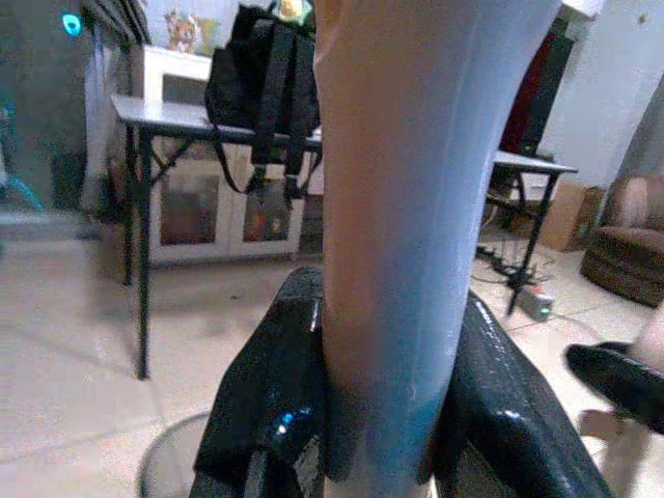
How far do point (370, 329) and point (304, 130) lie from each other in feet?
3.111

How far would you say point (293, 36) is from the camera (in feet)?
2.902

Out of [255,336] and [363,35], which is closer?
[363,35]

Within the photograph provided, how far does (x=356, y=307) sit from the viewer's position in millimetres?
57

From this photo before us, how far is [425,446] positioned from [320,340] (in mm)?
23

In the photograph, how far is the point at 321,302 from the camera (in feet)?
0.229

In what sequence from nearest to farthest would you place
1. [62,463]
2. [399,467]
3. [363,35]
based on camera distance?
[363,35]
[399,467]
[62,463]

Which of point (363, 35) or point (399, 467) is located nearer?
point (363, 35)

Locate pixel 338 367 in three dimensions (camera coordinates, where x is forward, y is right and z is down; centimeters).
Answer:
(6.2, 0.1, 1.8)

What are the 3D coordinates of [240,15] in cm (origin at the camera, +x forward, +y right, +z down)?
(93.3, -20.9, -52.1)

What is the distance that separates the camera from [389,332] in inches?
2.20

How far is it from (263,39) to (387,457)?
969 millimetres

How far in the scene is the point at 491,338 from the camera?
65 millimetres

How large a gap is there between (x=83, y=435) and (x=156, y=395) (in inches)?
6.62

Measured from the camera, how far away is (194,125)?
3.014ft

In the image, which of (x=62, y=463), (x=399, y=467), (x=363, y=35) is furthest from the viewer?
(x=62, y=463)

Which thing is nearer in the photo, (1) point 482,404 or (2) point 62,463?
(1) point 482,404

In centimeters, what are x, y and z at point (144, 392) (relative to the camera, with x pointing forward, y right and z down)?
(102.4, -46.4, 35.7)

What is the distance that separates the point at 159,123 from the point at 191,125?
68mm

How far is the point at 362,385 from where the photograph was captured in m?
0.061

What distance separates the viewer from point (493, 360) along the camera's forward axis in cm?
6.1

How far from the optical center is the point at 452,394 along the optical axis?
62mm

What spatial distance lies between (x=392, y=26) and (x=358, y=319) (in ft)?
0.116
